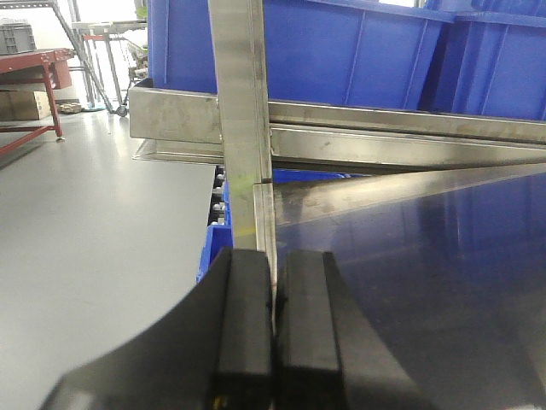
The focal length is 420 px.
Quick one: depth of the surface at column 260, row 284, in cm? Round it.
I'd say 10 centimeters.

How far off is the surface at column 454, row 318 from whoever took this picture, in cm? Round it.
29 centimeters or so.

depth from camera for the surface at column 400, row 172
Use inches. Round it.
23 inches or so.

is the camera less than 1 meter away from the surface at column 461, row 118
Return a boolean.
true

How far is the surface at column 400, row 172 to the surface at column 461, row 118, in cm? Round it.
It's about 12 centimeters.

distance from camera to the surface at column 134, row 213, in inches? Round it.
Looks like 84 inches.

